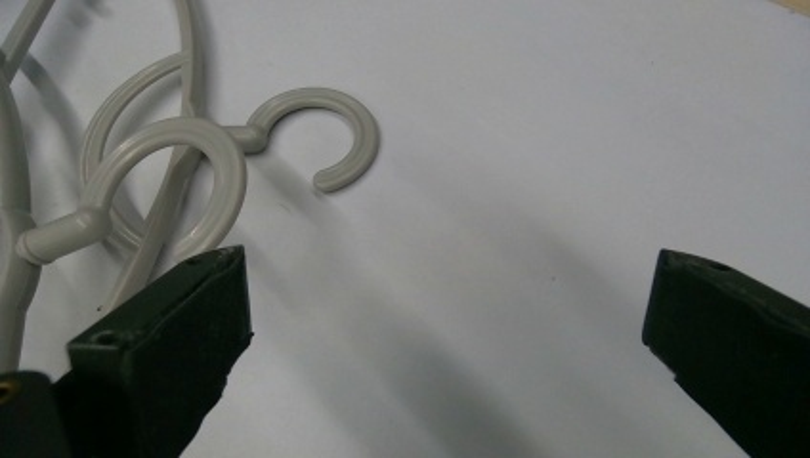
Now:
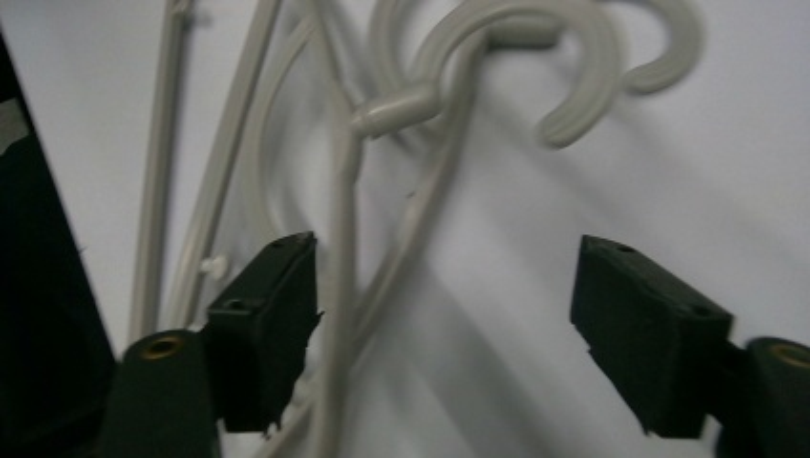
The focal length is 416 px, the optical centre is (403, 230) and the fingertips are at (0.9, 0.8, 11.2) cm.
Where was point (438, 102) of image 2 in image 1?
[109, 223]
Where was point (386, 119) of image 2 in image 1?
[43, 248]
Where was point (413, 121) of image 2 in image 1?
[76, 246]
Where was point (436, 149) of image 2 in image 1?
[132, 257]
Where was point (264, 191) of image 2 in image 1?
out of view
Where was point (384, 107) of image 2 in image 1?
[42, 237]
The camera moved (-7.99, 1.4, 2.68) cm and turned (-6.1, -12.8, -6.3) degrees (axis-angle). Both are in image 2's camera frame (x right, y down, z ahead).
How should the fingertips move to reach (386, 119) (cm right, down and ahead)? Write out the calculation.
Match in image 1: (43, 248)
Lens distortion: small
Corrected for the turn = (43, 248) rotated by (6.1, 12.8, 6.3) degrees = (182, 175)
Parallax in x = 182 − 386 = -204 px
Pixels from centre = 182 − 403 = -221 px
Depth = (focal length × move right − pixels from centre × move ahead) ÷ parallax = (416 × (-7.99) − (-221) × 2.68) ÷ (-204) = (-3323.84 − (-592.28)) ÷ (-204) = -2731.56 ÷ (-204) = 13.4 cm
Right of the camera = (x − centre x) × depth ÷ focal length = (386 − 403) × 13.4 ÷ 416 = -0.5 cm
Down from the camera = (y − centre y) × depth ÷ focal length = (119 − 230) × 13.4 ÷ 416 = -3.6 cm
From the fingertips = (right, down, depth) − fingertips = (-0.5, -3.6, 13.4) − (0.9, 0.8, 11.2) = (-1.4, -4.4, 2.2) cm
Between the fingers? no
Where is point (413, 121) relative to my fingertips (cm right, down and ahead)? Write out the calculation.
Match in image 1: (76, 246)
Lens distortion: small
Corrected for the turn = (76, 246) rotated by (6.1, 12.8, 6.3) degrees = (207, 176)
Parallax in x = 207 − 413 = -206 px
Pixels from centre = 207 − 403 = -196 px
Depth = (focal length × move right − pixels from centre × move ahead) ÷ parallax = (416 × (-7.99) − (-196) × 2.68) ÷ (-206) = (-3323.84 − (-525.28)) ÷ (-206) = -2798.56 ÷ (-206) = 13.6 cm
Right of the camera = (x − centre x) × depth ÷ focal length = (413 − 403) × 13.6 ÷ 416 = 0.3 cm
Down from the camera = (y − centre y) × depth ÷ focal length = (121 − 230) × 13.6 ÷ 416 = -3.6 cm
From the fingertips = (right, down, depth) − fingertips = (0.3, -3.6, 13.6) − (0.9, 0.8, 11.2) = (-0.6, -4.4, 2.4) cm
Between the fingers? no
